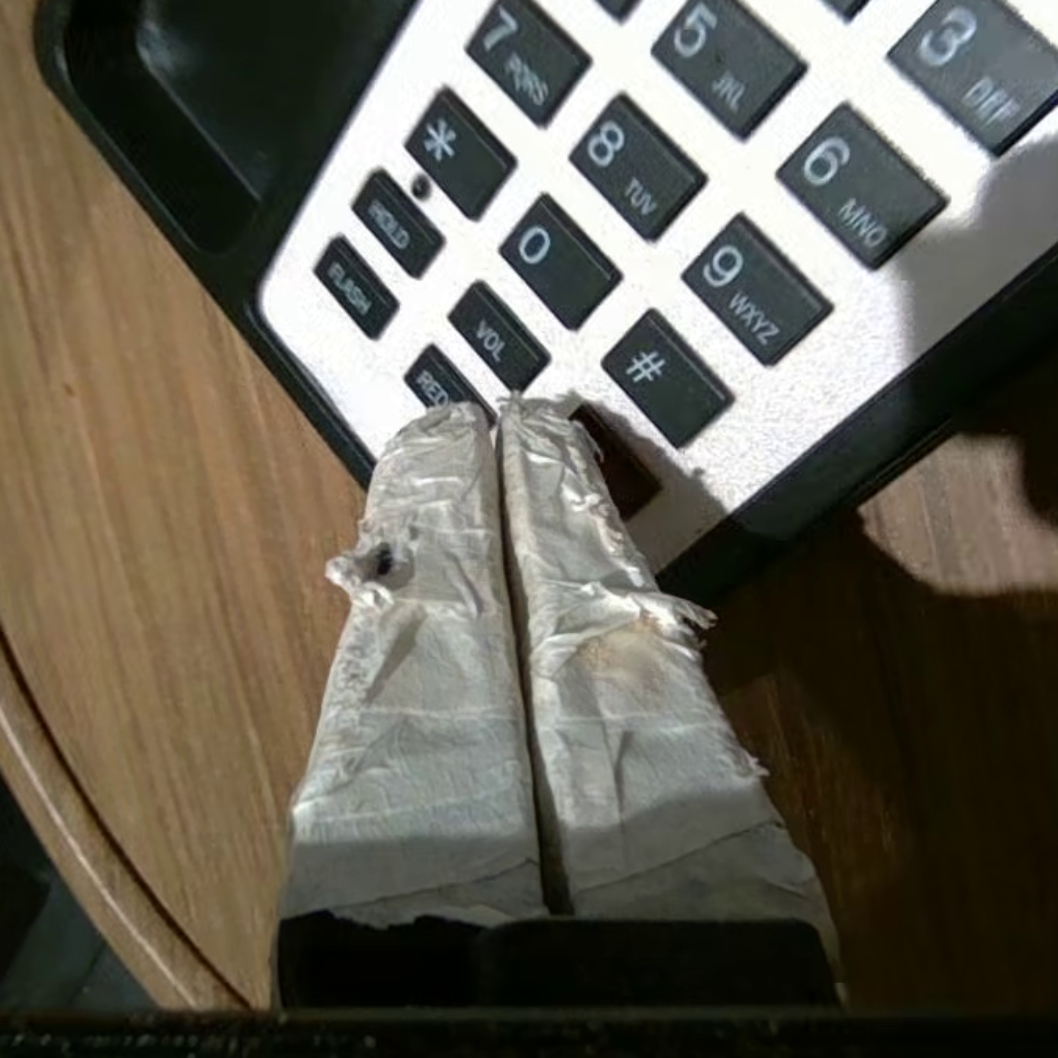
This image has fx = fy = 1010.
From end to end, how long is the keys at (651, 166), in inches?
0.6 in
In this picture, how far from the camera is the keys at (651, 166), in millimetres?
115 mm
